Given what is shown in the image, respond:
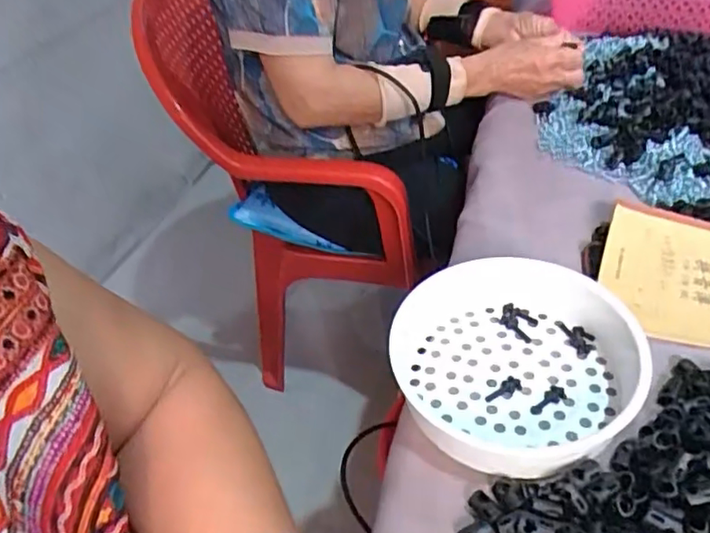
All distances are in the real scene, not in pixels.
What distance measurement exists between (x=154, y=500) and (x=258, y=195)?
0.652 m

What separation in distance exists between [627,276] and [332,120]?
37.4 centimetres

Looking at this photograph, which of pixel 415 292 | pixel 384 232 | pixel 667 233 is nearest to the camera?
pixel 415 292

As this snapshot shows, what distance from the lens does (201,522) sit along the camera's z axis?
0.993ft

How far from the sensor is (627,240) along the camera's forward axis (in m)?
0.538

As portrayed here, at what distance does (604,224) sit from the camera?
1.861ft

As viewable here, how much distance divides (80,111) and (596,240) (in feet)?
4.735

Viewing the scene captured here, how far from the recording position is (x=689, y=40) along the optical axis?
761mm

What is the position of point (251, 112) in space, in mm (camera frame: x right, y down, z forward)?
(-144, -215, 850)

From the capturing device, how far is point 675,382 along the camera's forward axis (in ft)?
1.354

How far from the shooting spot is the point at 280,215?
0.914 meters

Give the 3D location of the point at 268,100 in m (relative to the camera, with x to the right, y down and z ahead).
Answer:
(-0.111, -0.215, 0.788)

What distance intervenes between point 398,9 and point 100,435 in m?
0.684

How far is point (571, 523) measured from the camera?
34.7 cm

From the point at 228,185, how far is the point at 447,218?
777mm

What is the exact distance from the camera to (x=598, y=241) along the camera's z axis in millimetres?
553

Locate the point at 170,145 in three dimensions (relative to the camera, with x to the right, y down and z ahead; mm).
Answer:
(-462, -301, 1525)

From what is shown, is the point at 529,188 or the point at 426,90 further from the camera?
the point at 426,90

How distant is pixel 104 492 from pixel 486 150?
0.561m

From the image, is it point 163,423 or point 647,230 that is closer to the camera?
point 163,423

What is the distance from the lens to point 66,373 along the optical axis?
0.826 feet

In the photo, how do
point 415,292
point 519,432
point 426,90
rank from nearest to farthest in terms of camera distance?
point 519,432
point 415,292
point 426,90

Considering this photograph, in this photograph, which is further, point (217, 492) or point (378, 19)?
point (378, 19)
